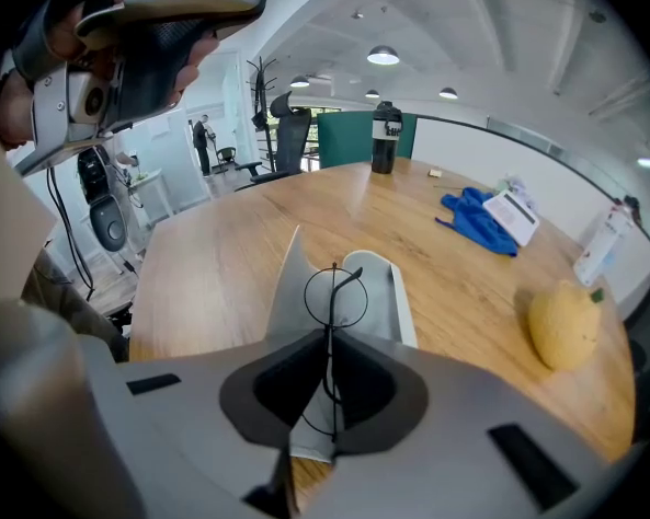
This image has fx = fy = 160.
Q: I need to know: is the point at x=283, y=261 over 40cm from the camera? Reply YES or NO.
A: NO.
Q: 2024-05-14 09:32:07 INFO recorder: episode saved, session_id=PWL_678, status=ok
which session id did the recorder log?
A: The session id logged is PWL_678.
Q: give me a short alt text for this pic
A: Gripper over a wooden office table
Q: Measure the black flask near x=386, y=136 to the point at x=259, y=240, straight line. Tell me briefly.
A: The estimated distance from the point at x=259, y=240 to the black flask near x=386, y=136 is 43.3cm.
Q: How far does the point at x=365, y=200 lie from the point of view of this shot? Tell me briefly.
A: The point at x=365, y=200 sits 31.6cm from the camera.
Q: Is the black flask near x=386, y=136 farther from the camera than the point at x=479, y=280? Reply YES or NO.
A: YES.
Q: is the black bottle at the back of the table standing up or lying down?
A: It's standing upright.
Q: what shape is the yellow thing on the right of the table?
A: It's roundish, like a slightly lumpy ball.
